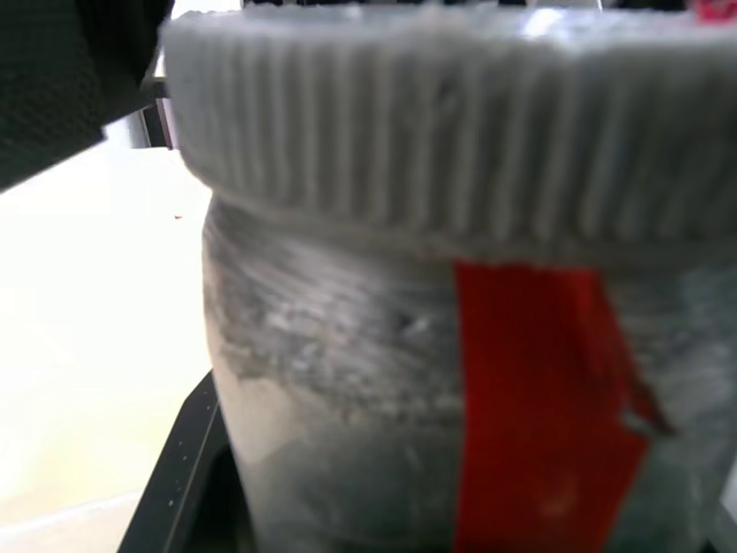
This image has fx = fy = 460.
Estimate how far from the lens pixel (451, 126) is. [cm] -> roughly 4.9 cm
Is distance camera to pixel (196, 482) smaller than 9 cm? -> yep
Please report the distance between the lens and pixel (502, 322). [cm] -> roughly 5.3 cm
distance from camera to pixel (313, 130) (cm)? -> roughly 5.1 cm
